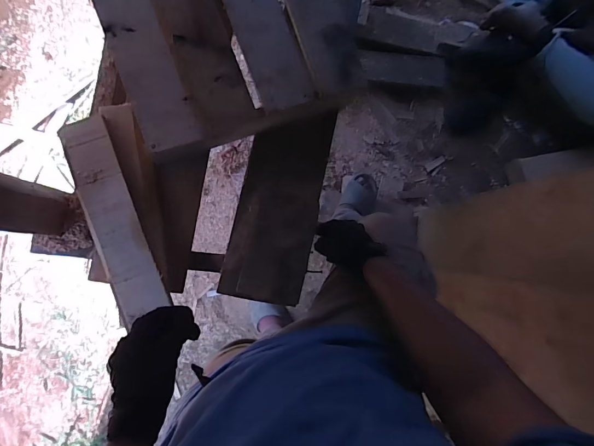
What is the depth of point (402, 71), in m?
1.417
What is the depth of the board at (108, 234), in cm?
63.2
